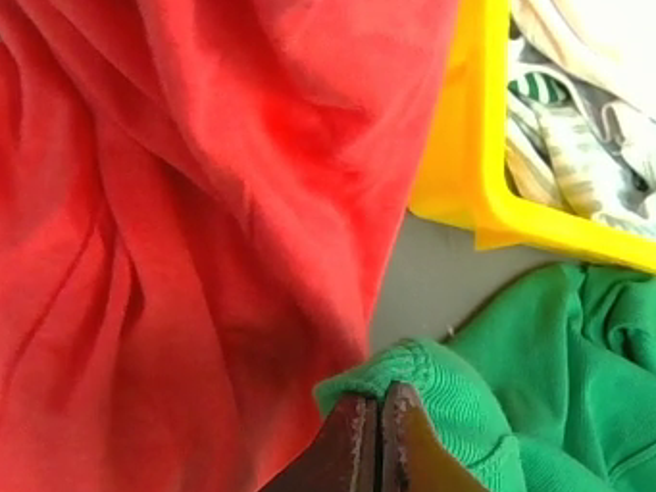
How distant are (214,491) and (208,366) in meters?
0.031

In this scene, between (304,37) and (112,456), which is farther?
(112,456)

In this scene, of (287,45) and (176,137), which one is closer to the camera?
(287,45)

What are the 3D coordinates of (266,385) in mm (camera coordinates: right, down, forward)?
(-16, 36, 191)

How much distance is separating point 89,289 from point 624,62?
0.835 ft

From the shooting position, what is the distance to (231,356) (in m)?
0.185

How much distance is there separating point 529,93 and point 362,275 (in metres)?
0.181

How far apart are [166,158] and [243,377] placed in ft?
0.183

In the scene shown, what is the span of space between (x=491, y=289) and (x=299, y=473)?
268mm

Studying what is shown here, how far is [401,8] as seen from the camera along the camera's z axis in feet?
0.447

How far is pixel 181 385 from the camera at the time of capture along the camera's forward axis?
0.577 ft

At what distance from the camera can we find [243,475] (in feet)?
0.597

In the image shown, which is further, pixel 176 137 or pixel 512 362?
pixel 512 362

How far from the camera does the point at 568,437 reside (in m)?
0.328

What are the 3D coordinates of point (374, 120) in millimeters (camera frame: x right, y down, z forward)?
(10, -26, 158)

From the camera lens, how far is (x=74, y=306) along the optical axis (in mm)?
168

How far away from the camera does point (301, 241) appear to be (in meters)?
0.172

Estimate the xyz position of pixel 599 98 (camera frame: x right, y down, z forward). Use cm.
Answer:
(12.4, -6.7, 34.2)

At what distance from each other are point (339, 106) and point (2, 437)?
0.327 ft

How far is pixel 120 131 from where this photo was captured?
186mm

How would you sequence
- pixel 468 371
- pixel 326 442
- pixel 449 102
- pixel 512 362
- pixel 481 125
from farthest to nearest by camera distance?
pixel 512 362 → pixel 449 102 → pixel 481 125 → pixel 468 371 → pixel 326 442

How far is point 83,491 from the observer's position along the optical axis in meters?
0.165

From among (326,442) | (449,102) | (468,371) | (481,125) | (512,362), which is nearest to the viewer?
(326,442)
